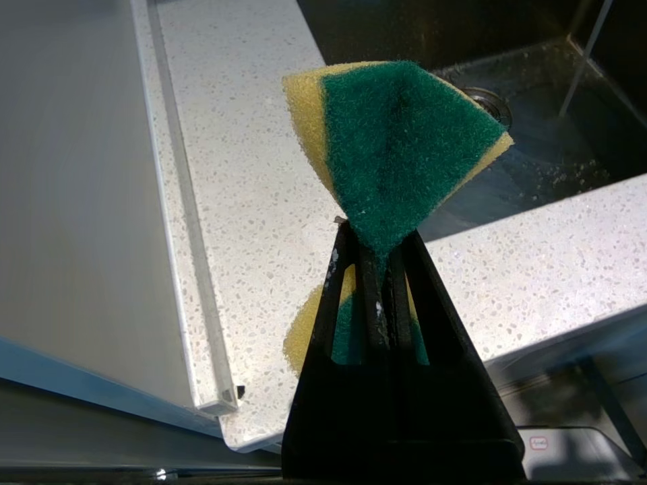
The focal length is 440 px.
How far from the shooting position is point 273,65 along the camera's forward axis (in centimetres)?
46.7

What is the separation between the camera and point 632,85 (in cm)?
68.4

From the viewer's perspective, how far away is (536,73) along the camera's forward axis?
743 mm

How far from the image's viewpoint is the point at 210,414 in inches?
11.23

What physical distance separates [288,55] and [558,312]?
1.197ft

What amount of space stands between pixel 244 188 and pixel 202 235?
0.055 meters

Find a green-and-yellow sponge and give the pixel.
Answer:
[397, 147]

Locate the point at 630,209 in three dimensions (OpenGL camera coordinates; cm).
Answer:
(23.9, 2.6, -33.3)

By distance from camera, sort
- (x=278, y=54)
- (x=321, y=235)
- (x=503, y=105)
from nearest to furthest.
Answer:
(x=321, y=235) → (x=278, y=54) → (x=503, y=105)

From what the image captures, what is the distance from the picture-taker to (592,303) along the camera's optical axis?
30.4 centimetres

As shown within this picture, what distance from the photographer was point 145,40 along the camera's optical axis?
0.443m

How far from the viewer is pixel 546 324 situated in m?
0.301

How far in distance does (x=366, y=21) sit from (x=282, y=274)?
18.88 inches

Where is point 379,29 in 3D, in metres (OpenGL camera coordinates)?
(0.085, 0.323, -0.668)

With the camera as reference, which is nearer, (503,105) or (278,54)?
(278,54)

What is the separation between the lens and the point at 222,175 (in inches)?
15.54

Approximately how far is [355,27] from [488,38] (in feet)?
0.783

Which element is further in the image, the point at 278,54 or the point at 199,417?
the point at 278,54
